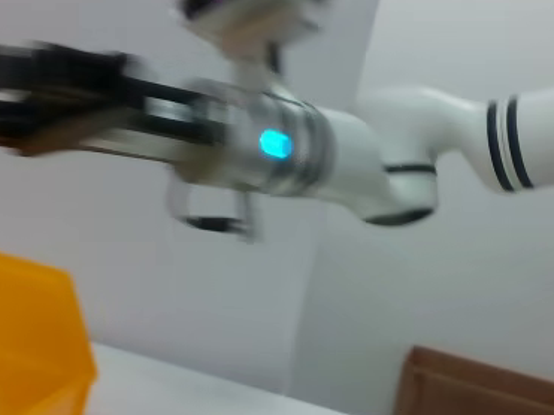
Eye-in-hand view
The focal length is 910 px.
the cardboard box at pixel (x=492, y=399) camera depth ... 2424 mm
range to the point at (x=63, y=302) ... 562 mm
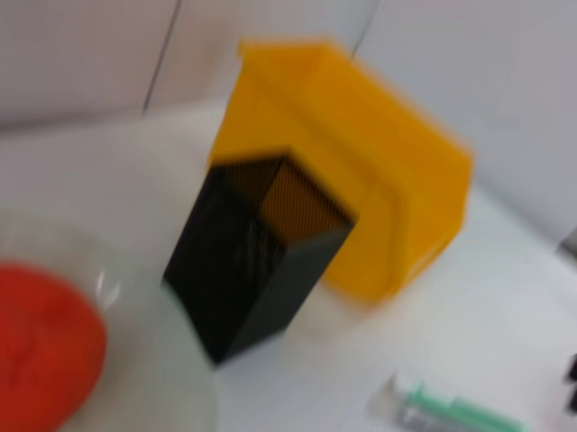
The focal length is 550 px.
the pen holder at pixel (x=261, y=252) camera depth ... 305 mm
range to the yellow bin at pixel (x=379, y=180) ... 394 mm
